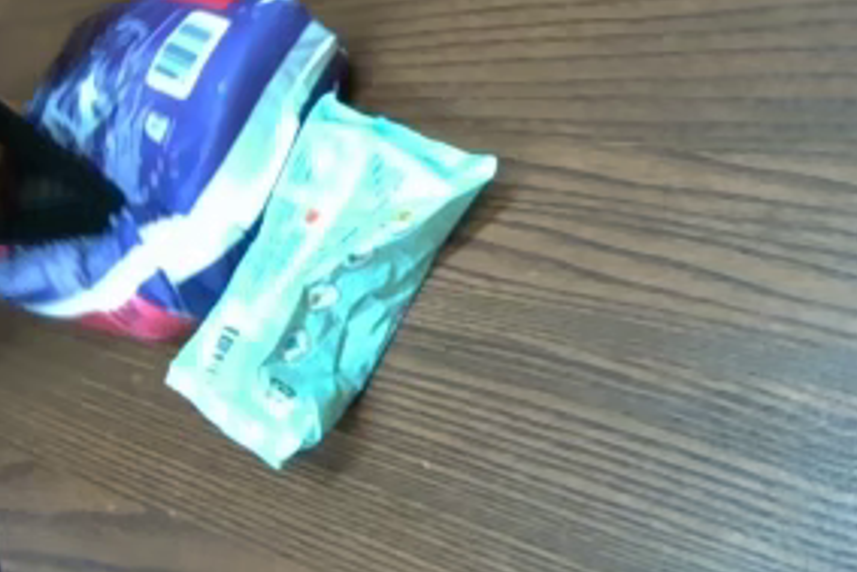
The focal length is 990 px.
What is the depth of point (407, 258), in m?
0.333
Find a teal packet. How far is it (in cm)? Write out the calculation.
Location: (380, 189)
Edges: (226, 430), (410, 130)
Apparent size = √((410 - 226)² + (430 - 130)²) = 352 px
Physical size ≈ 11.9 cm
Depth = focal length × physical size / apparent size = 990 × 11.9 / 352 = 33.5 cm
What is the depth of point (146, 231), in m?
0.342
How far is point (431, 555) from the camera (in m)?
0.314
